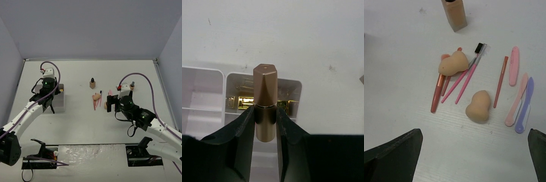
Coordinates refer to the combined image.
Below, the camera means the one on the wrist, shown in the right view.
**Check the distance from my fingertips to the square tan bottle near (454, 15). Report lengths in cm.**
26.1 cm.

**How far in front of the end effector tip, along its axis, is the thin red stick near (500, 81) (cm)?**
17.2 cm.

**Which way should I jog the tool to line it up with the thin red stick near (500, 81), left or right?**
Right.

